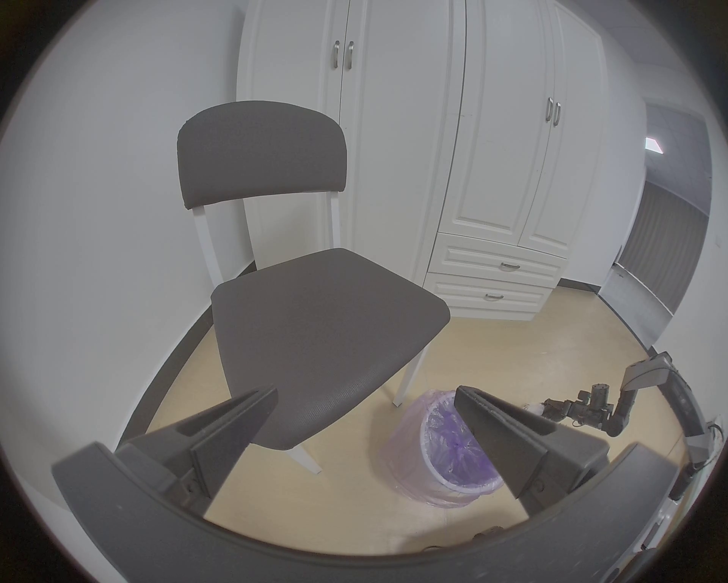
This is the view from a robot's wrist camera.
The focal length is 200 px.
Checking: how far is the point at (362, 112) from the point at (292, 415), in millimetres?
792 millimetres

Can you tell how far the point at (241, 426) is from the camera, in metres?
0.061 metres

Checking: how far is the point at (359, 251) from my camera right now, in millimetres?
810 millimetres

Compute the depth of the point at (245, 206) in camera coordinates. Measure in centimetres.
69.3 centimetres

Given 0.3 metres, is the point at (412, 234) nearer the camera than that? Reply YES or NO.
NO

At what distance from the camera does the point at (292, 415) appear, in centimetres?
18.7 centimetres

